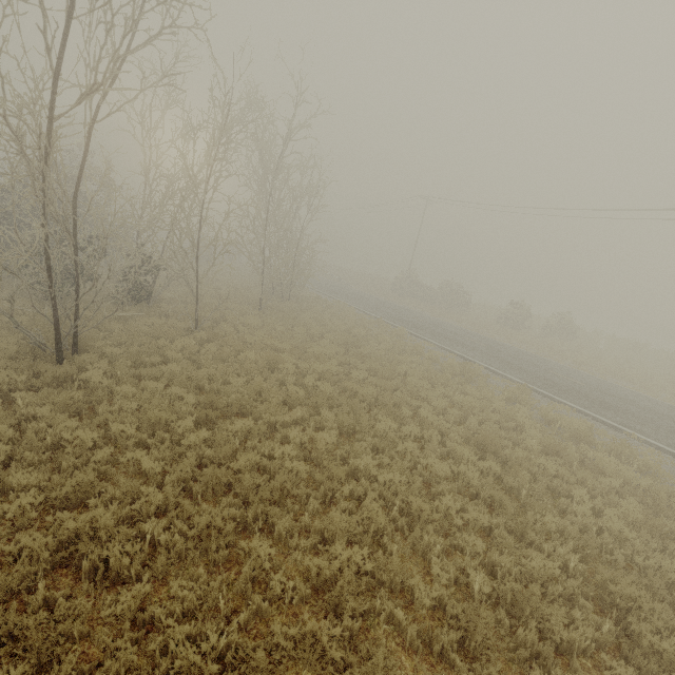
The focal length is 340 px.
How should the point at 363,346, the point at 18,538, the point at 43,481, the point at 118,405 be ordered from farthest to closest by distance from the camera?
the point at 363,346 → the point at 118,405 → the point at 43,481 → the point at 18,538

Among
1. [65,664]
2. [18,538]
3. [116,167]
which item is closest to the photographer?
[65,664]

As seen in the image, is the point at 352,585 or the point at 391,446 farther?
the point at 391,446

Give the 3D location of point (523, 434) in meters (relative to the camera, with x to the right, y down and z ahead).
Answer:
(5.70, 2.96, 10.34)

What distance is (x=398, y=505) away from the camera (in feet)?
21.7

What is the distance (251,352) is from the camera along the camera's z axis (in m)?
12.9

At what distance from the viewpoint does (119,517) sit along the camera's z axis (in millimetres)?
5309

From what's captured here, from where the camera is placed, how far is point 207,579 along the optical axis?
460cm

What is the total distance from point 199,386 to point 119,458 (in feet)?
12.7

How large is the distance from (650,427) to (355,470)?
496 inches

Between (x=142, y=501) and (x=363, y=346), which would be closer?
(x=142, y=501)

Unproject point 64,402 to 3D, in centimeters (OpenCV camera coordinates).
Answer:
(-616, 147, 762)

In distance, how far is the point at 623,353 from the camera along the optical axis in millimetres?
28359

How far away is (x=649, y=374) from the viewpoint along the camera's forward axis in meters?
23.0

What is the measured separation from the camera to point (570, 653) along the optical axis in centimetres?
467

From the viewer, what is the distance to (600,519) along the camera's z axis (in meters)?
7.66

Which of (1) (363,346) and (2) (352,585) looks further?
(1) (363,346)

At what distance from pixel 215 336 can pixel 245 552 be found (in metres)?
9.61

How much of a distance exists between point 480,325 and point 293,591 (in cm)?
2795

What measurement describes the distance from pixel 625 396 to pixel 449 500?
1485 centimetres

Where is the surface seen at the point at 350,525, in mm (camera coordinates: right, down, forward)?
(230, 3284, 5887)

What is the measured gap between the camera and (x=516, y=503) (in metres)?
6.92
